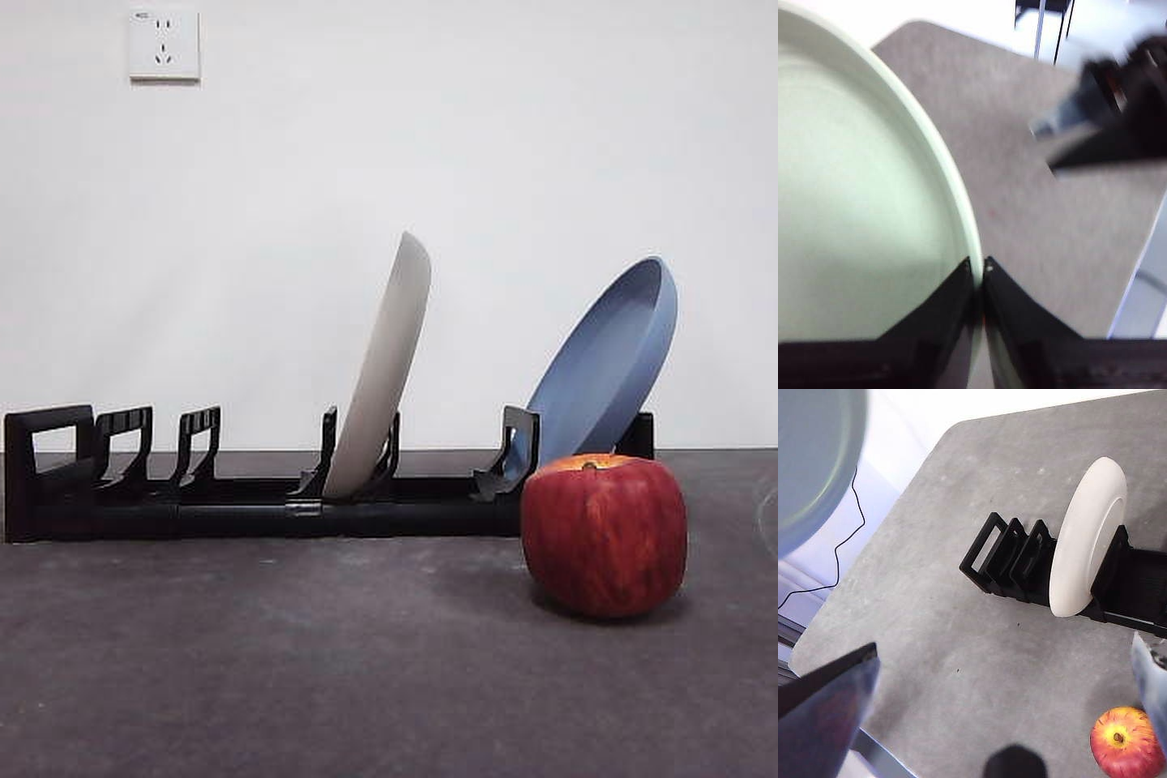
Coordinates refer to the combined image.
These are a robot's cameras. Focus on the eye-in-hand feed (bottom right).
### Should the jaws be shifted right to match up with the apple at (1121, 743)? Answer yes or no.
yes

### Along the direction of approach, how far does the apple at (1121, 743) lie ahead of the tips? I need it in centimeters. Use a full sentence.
Projected onto the approach axis, the distance from the fingertips to the apple at (1121, 743) comes to 15.7 cm.

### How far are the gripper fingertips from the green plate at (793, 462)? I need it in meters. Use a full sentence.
The distance from the fingertips to the green plate at (793, 462) is 0.170 m.

